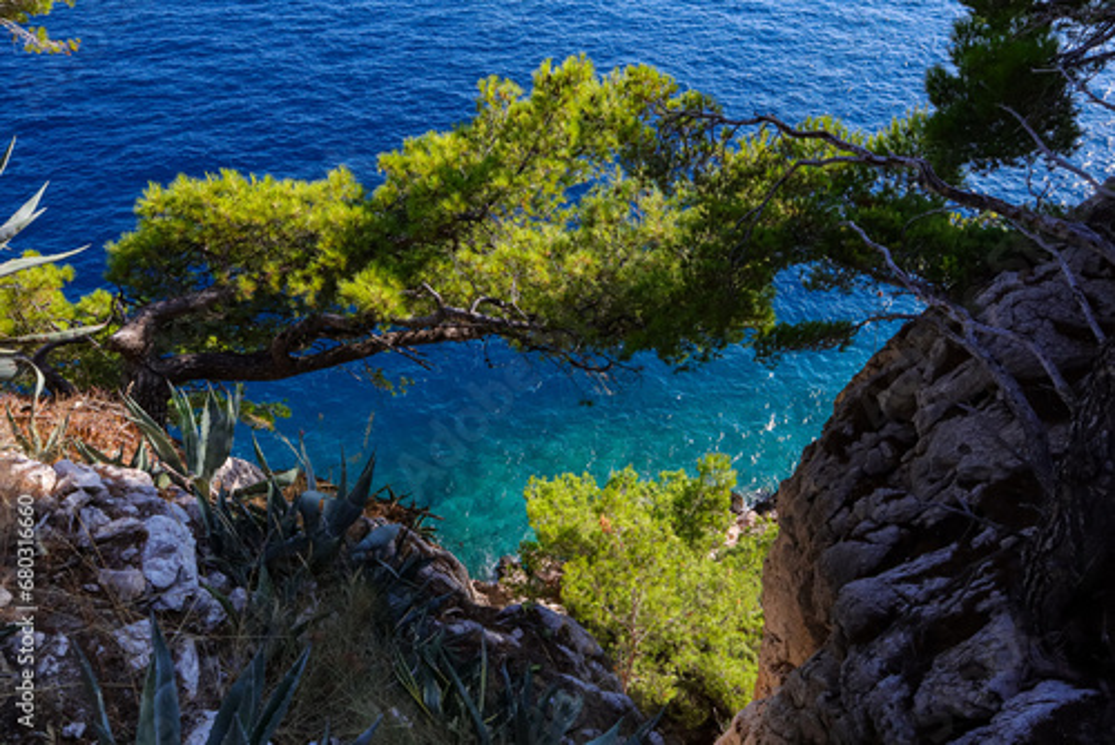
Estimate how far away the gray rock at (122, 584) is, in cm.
386.9
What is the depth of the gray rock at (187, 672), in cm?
359.2
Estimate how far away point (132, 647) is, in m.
3.599
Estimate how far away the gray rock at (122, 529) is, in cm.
416.0
